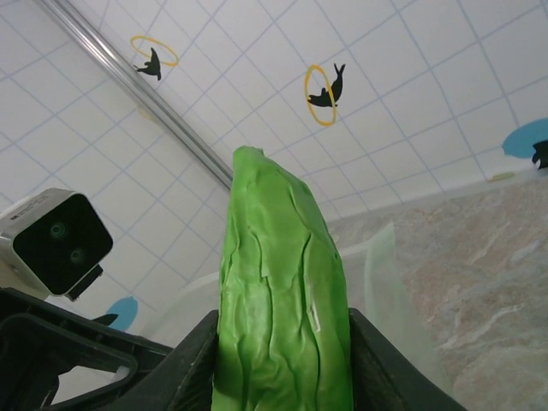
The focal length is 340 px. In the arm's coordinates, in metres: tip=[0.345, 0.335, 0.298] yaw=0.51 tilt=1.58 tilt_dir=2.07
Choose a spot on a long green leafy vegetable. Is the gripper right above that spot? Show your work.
Long green leafy vegetable: pixel (278, 291)
Spot straight below the gripper: below the picture
Offset right in the picture ≈ 0.015 m
Offset up in the picture ≈ -0.014 m (as if seen from straight overhead; perspective puts the point's pixel above the landing spot)
Picture right, in the arm's axes = (cos(yaw), sin(yaw)) = (cos(0.51), sin(0.51)) = (0.873, 0.488)
Picture up, in the arm's axes = (-sin(yaw), cos(yaw)) = (-0.488, 0.873)
Move = offset right * picture right + offset up * picture up = 0.015 * (0.873, 0.488) + (-0.014) * (-0.488, 0.873) = (0.020, -0.005) m
Target = tip + move = (0.345, 0.335) + (0.020, -0.005) = (0.365, 0.330) m
Length of the move = sqrt(0.020^2 + (-0.005)^2) = 0.021 m
Lined up (within 0.02 m)? 0.021 >= 0.02, so no
